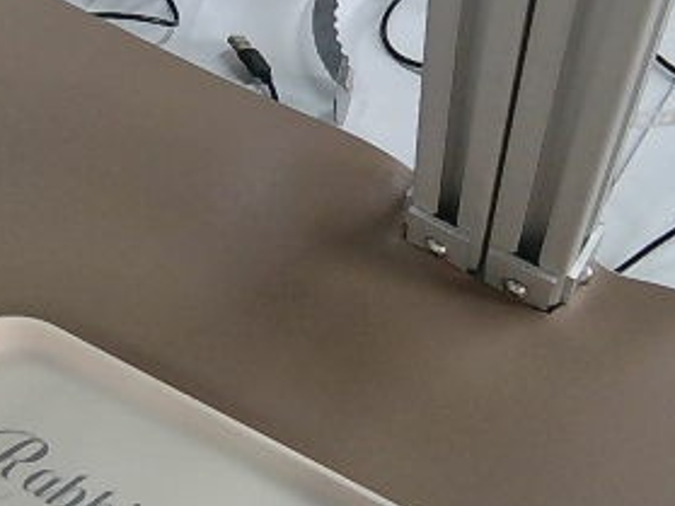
Operator: Which of the spot at (555, 485) and the spot at (412, 110) is at the front, depth-wise?
Robot: The spot at (555, 485), it seems.
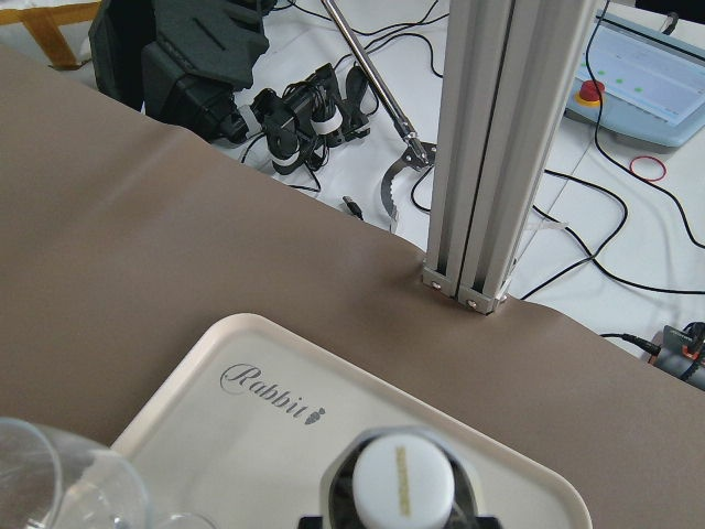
Operator: Which of the spot at (680, 351) and the spot at (7, 136) is at the front, depth-wise?
Robot: The spot at (680, 351), it seems.
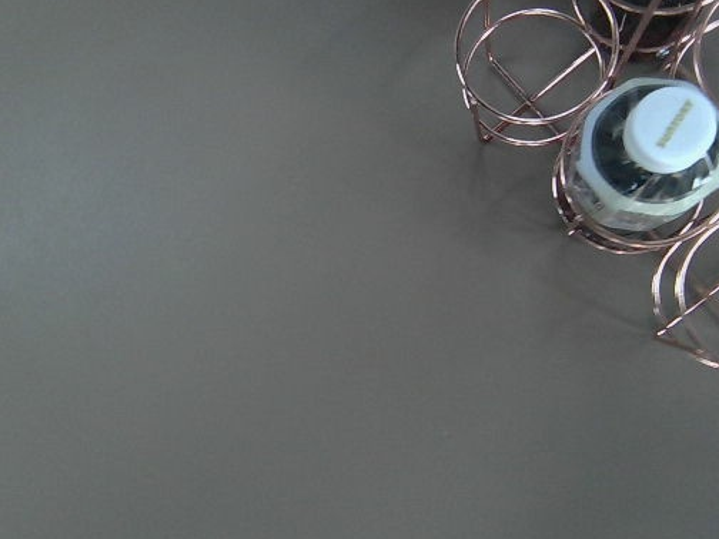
Operator: Which of the spot at (594, 254) and the spot at (679, 3) is at the front, depth-wise?
Robot: The spot at (679, 3), it seems.
